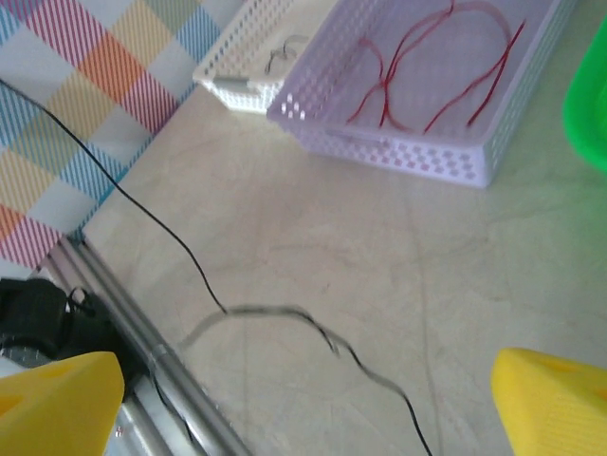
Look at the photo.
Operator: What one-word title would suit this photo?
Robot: Cables
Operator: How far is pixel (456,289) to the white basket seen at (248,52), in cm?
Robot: 52.4 cm
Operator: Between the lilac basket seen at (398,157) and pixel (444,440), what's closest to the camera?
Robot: Pixel (444,440)
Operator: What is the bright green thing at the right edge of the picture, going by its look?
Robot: A rounded green plastic object
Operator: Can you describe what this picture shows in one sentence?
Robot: Between two yellow gripper fingers, a pale surface holds dark and grey wires, with a lilac basket of red wires and a white basket beyond, next to a colourful checked cloth.
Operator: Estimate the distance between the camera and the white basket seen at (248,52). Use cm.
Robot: 63.8 cm
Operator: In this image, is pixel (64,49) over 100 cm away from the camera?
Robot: Nope
